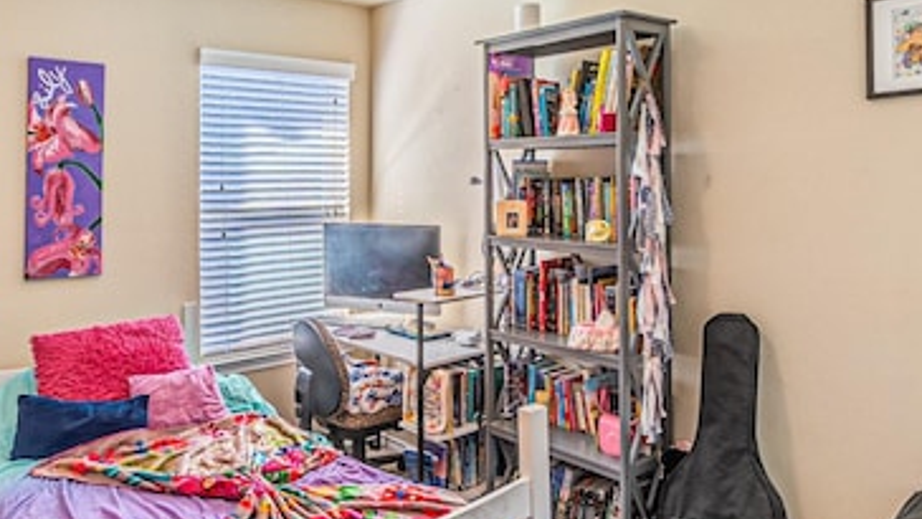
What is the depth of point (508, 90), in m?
3.088
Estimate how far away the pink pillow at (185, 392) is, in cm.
277.9
